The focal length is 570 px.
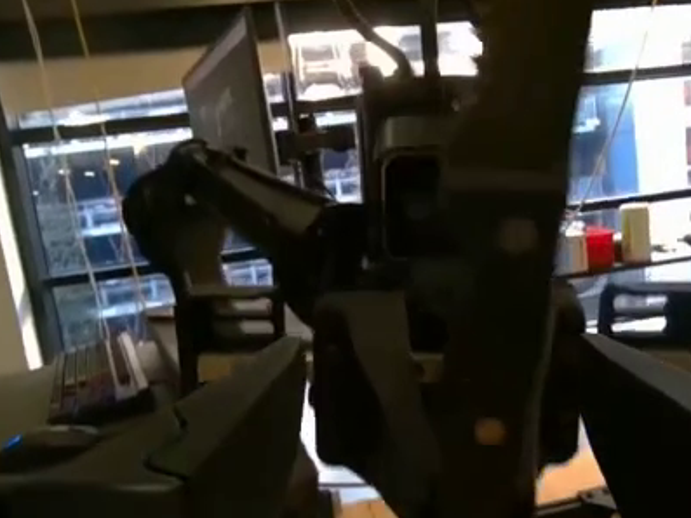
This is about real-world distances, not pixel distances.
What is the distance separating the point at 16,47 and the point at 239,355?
11.927 feet

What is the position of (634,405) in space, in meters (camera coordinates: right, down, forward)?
(0.043, 0.022, 0.080)

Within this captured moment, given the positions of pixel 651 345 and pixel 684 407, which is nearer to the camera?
pixel 684 407

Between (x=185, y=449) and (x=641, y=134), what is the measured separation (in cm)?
398.4

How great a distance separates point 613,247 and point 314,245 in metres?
2.095

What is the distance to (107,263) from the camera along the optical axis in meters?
3.398

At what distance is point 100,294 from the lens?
135.26 inches

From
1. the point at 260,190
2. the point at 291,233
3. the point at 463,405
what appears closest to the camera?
the point at 463,405

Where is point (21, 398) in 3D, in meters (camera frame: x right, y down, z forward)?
(-0.558, 0.243, 1.025)

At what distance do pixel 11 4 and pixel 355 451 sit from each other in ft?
12.045

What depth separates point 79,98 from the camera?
3257mm

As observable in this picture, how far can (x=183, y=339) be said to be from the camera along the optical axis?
19.7 cm

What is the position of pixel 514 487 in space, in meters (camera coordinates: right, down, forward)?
(0.034, 0.046, 0.111)

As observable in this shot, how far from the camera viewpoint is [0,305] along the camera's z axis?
123.35 inches

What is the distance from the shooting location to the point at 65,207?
10.912 feet

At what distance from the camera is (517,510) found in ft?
0.377

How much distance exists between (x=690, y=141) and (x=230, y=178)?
3.925 m

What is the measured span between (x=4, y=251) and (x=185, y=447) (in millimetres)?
3514

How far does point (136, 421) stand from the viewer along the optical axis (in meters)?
0.846

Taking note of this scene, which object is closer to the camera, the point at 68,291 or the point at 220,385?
the point at 220,385

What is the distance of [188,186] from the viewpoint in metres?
0.457

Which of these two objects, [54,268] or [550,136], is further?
[54,268]

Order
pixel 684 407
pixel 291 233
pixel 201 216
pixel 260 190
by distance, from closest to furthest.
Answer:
pixel 684 407
pixel 291 233
pixel 260 190
pixel 201 216
